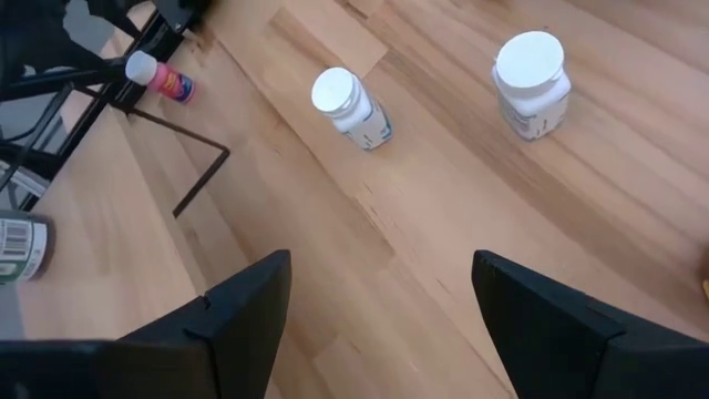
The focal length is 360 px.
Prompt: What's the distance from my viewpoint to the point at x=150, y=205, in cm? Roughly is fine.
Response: About 27 cm

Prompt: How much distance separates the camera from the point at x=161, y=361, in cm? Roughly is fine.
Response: About 5 cm

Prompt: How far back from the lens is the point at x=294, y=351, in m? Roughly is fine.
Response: About 0.36 m

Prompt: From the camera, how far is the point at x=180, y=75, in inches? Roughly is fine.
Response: About 20 in

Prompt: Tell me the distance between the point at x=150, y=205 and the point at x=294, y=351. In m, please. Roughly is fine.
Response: About 0.20 m

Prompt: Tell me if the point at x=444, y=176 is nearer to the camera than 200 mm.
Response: No

